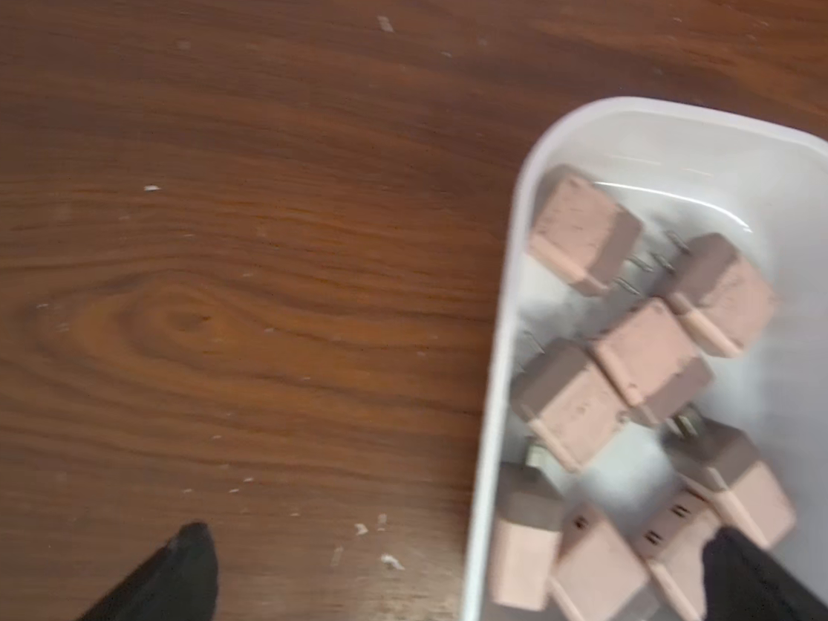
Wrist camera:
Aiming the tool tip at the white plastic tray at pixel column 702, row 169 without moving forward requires 5.1 inches right and 0.0 inches up.
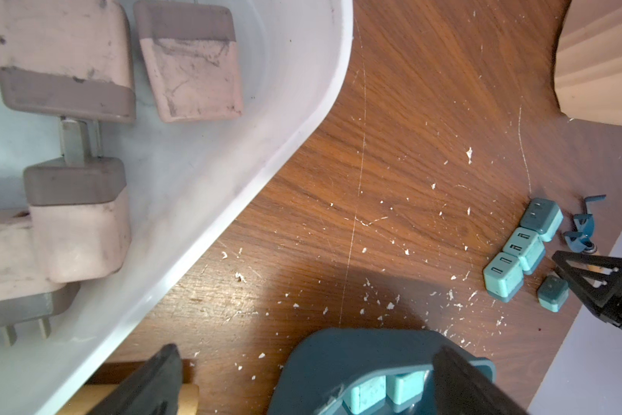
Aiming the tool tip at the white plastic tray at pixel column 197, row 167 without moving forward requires 2.4 inches left and 1.3 inches up.
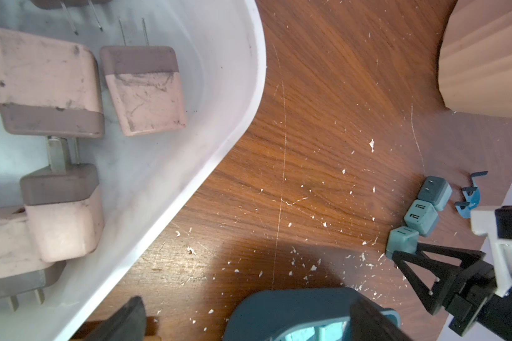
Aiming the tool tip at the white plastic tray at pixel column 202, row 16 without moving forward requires 1.1 inches left and 4.5 inches up.
